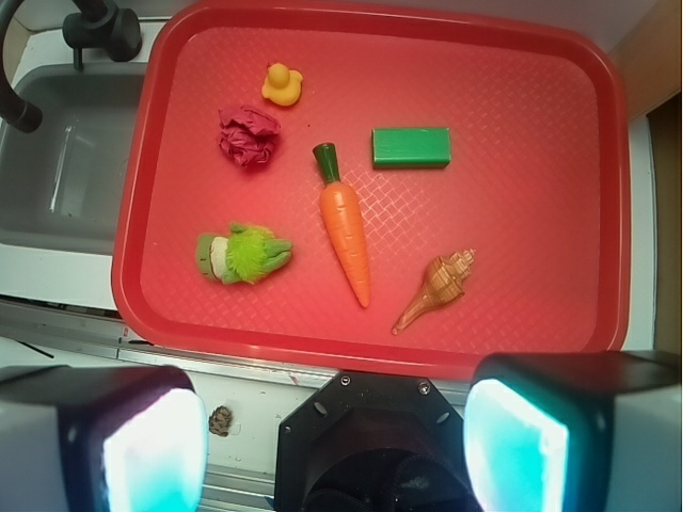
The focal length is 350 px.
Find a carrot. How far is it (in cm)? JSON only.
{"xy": [347, 228], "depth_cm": 27.5}
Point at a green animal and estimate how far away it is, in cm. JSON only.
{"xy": [240, 255], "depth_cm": 26.3}
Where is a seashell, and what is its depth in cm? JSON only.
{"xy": [438, 289], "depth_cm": 27.2}
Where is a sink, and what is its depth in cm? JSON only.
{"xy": [65, 160], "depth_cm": 33.0}
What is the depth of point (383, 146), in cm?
28.7
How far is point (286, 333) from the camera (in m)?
0.290
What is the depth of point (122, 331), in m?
0.296
